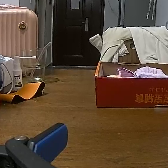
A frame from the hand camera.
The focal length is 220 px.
Depth of the wooden table near 139,127 from the viewer in metres? Answer in a sentence. Answer: The depth of the wooden table near 139,127 is 0.385 meters.
What depth does the camera see the orange-red cardboard box near 163,93 at in metres? Answer in a sentence. Answer: The orange-red cardboard box near 163,93 sits 0.463 meters from the camera.
Give the depth of the small bottle near 17,74 relative to the camera. (in metres) Answer in a sentence. Answer: The range from the camera to the small bottle near 17,74 is 0.601 meters.
